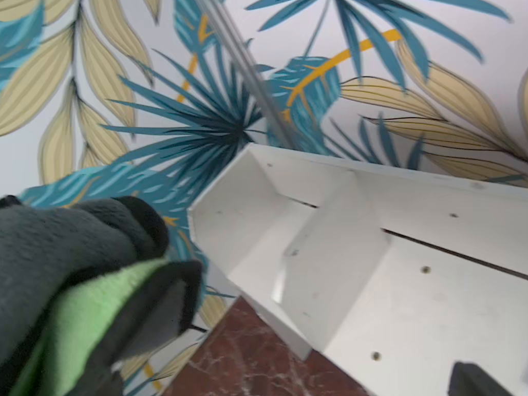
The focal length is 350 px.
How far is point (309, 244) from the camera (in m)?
0.32
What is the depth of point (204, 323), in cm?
84.8
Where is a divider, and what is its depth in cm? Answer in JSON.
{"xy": [334, 253], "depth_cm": 33.8}
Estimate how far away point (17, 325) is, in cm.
10.8
